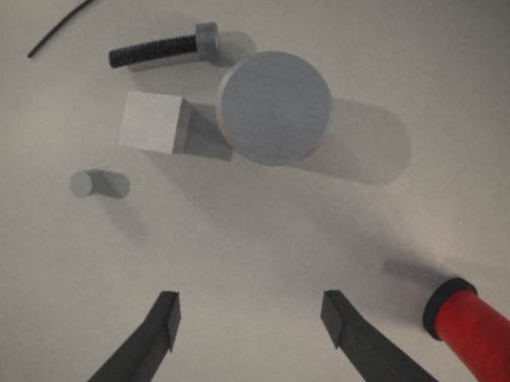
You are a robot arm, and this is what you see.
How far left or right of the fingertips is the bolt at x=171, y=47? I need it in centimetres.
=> Looks like 6.3 centimetres left.
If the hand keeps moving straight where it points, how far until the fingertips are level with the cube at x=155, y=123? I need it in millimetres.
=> 125 millimetres more.
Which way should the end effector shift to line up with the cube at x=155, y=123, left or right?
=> Left for the cube at x=155, y=123.
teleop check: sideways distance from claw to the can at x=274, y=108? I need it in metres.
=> 0.016 metres right to line up with the can at x=274, y=108.
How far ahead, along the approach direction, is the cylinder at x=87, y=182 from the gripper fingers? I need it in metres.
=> 0.143 metres more.
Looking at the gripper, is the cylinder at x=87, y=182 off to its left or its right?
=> Easy: left.
